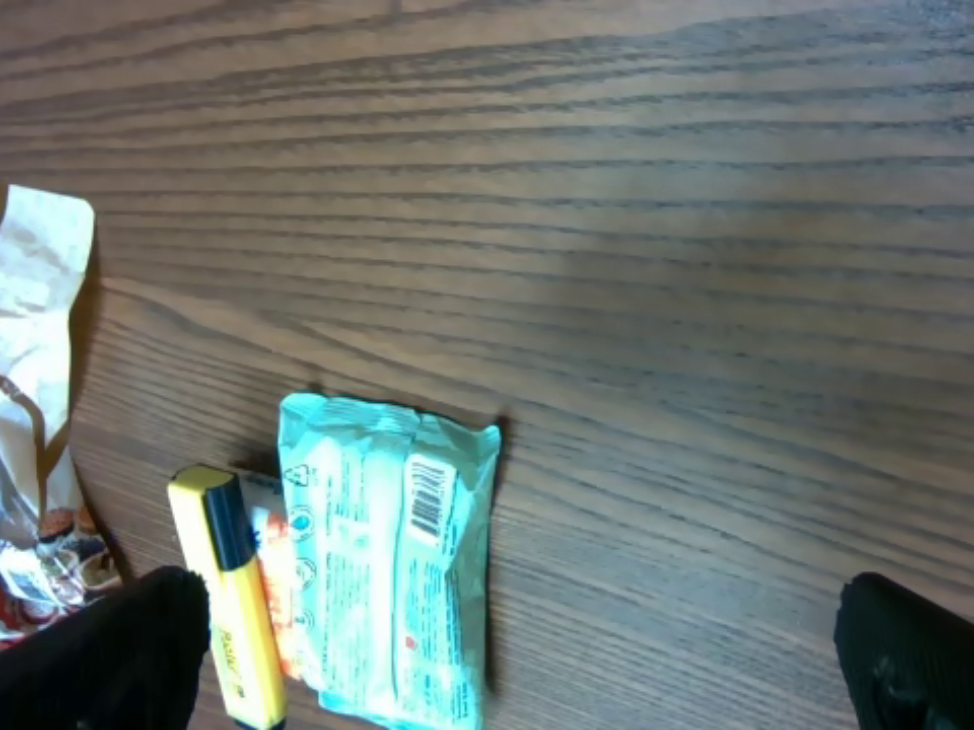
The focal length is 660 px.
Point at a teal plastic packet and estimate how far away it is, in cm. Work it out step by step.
Pixel: (390, 469)
Edges: (297, 557), (485, 569)
Size in pixels = √((485 − 297)² + (569 − 557)²) = 188 px
Actual size ≈ 6.7 cm
Depth = focal length × actual size ÷ size in pixels = 660 × 6.7 ÷ 188 = 23.5 cm
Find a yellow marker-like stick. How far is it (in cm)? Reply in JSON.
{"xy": [210, 514], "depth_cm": 22.2}
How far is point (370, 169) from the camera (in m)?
0.204
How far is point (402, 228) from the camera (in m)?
0.206
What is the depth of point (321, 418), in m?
0.228
